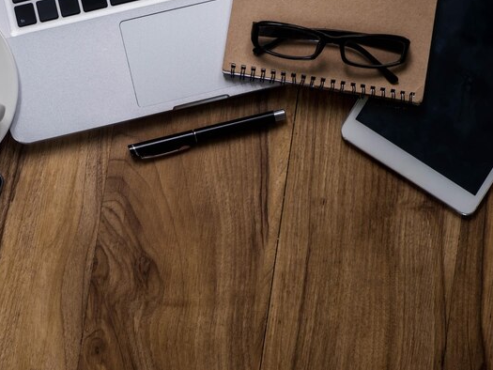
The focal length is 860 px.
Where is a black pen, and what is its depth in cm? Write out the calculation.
Position in the image: (203, 134)
Edge pixels: (131, 153), (284, 114)
Apparent size = √((284 − 131)² + (153 − 114)²) = 158 px
Real size ≈ 14.0 cm
Depth = focal length × real size ÷ apparent size = 860 × 14.0 ÷ 158 = 76.2 cm
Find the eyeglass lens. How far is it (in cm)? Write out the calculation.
Position in the image: (287, 41)
Edge pixels: (258, 37), (316, 46)
Apparent size = √((316 − 258)² + (46 − 37)²) = 59 px
Real size ≈ 5.1 cm
Depth = focal length × real size ÷ apparent size = 860 × 5.1 ÷ 59 = 74.3 cm
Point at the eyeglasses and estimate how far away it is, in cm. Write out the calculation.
Position in the image: (318, 41)
Edge pixels: (251, 36), (405, 54)
Apparent size = √((405 − 251)² + (54 − 36)²) = 155 px
Real size ≈ 13.3 cm
Depth = focal length × real size ÷ apparent size = 860 × 13.3 ÷ 155 = 73.8 cm
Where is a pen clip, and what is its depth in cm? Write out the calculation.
Position in the image: (156, 155)
Edge pixels: (131, 154), (190, 147)
Apparent size = √((190 − 131)² + (154 − 147)²) = 59 px
Real size ≈ 5.2 cm
Depth = focal length × real size ÷ apparent size = 860 × 5.2 ÷ 59 = 75.8 cm
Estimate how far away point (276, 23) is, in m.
0.731
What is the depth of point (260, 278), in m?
0.765
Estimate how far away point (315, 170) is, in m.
0.767
